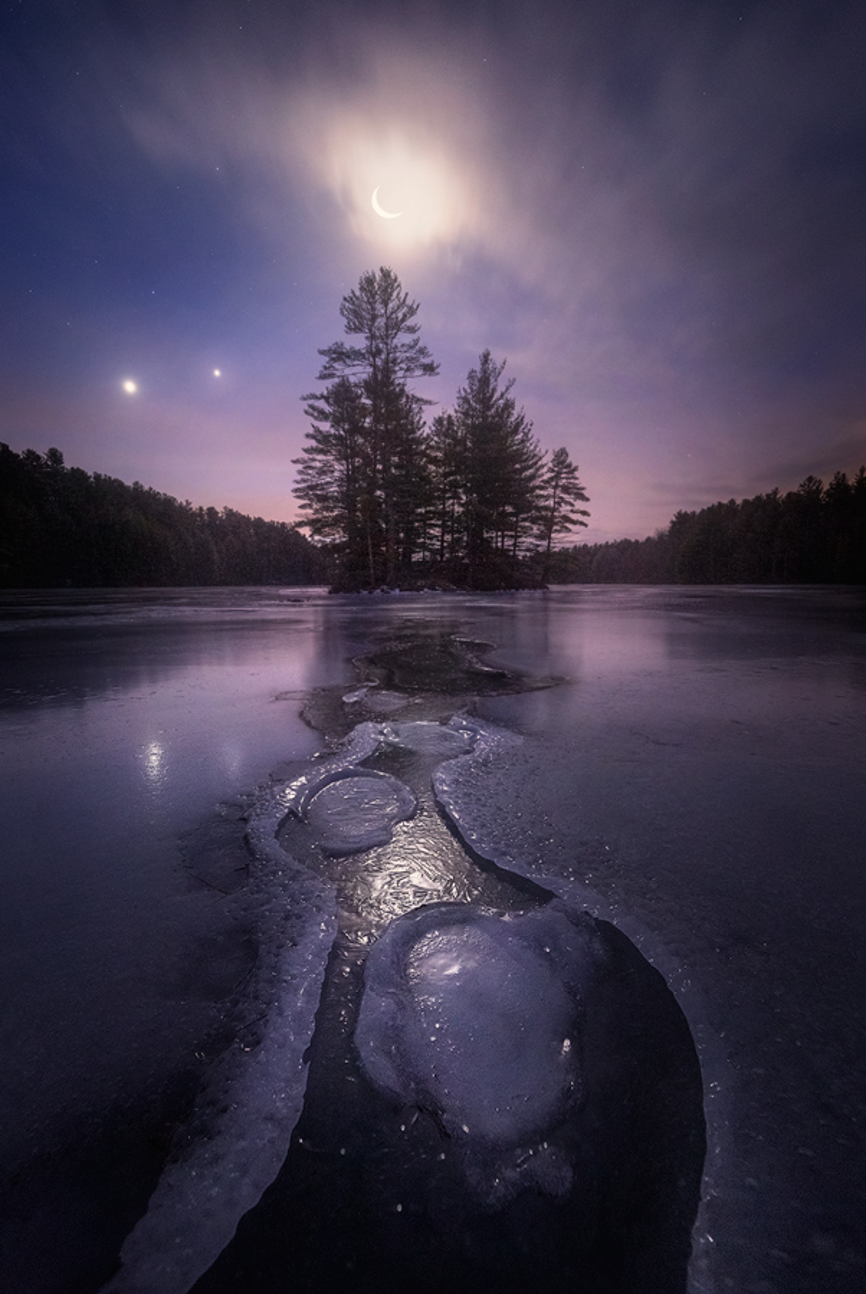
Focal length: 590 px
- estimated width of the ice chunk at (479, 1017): 17.7 inches
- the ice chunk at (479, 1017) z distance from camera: 43.6 inches
